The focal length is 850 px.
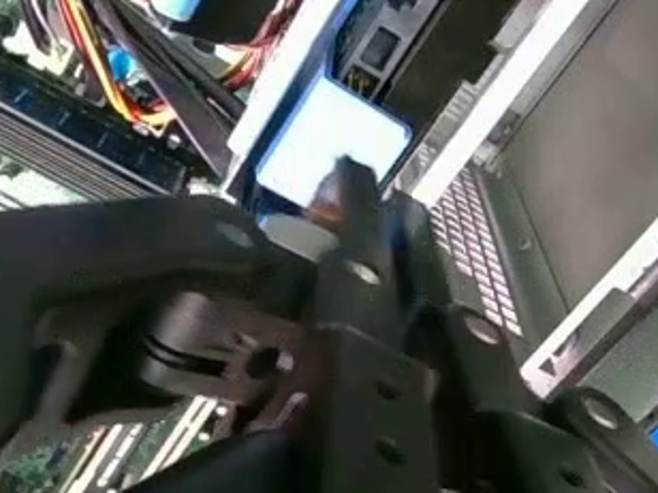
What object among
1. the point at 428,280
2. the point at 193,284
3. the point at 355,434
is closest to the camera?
the point at 355,434

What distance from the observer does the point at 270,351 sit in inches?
4.47

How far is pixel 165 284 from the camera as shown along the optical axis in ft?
0.332

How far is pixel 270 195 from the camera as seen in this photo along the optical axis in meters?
0.183

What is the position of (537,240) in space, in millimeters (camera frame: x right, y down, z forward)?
(65, -2, 265)

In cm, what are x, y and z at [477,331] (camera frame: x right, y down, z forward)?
(2.2, 1.3, 12.8)

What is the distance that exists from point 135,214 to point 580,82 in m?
0.228

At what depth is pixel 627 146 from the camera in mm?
241

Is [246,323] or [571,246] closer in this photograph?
[246,323]

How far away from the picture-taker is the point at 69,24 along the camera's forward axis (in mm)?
247

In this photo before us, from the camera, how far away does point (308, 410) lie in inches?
3.49

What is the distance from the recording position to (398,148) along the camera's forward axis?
0.561 feet

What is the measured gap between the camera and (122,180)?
312 millimetres

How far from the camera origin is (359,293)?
11.8cm

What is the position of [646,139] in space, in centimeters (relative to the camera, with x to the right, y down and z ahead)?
(8.6, -2.9, 23.3)

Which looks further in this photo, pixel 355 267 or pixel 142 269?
pixel 355 267

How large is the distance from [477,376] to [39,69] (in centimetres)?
23.0

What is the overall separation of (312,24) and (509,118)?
6.90 inches

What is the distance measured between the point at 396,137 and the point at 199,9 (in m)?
0.068

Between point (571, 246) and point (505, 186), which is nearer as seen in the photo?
point (571, 246)

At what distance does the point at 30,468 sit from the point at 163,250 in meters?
0.335

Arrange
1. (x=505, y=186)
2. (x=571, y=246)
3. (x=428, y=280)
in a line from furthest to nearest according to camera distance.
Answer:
(x=505, y=186), (x=571, y=246), (x=428, y=280)

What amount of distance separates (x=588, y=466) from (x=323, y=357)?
0.109 feet
